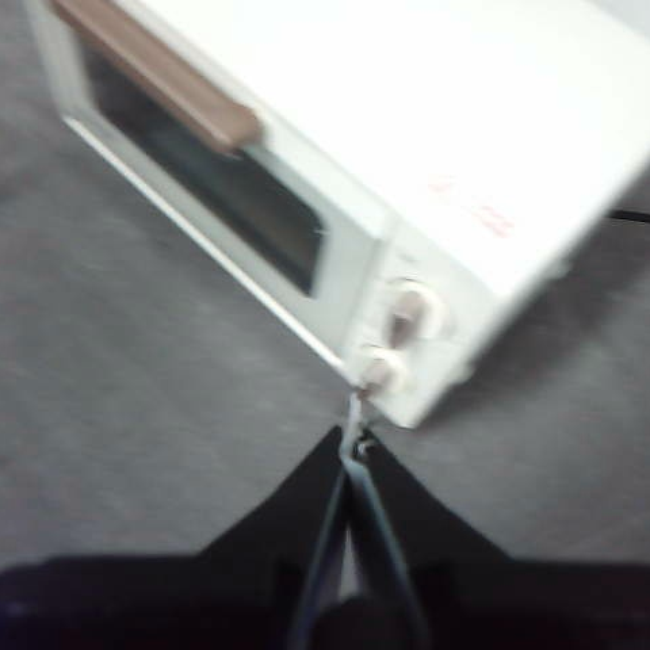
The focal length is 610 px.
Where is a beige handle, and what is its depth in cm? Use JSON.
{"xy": [222, 122], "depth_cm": 27.6}
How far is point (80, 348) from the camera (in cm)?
42.0
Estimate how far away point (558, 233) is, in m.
0.271
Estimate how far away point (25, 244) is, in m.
0.450
